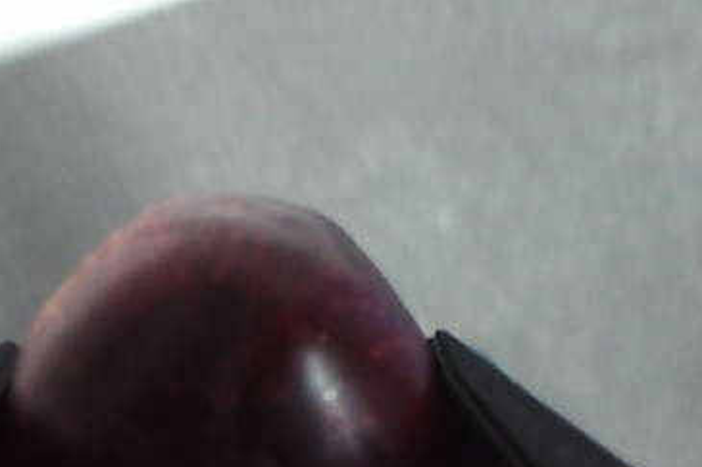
gap fingertips the plum seen at (225, 412): 0.038m.
